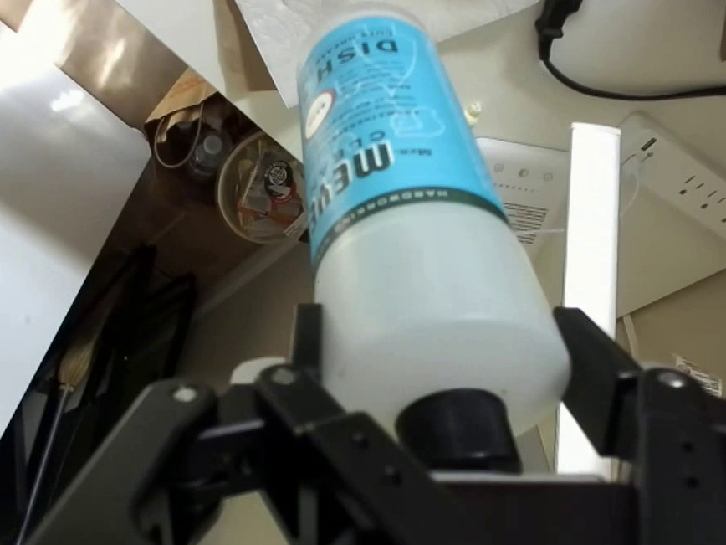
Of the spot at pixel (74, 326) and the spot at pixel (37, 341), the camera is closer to the spot at pixel (37, 341).
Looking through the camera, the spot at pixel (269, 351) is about 133.3 centimetres away.
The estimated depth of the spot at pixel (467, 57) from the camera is 51.4 centimetres.
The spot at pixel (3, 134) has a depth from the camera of 104.3 centimetres.
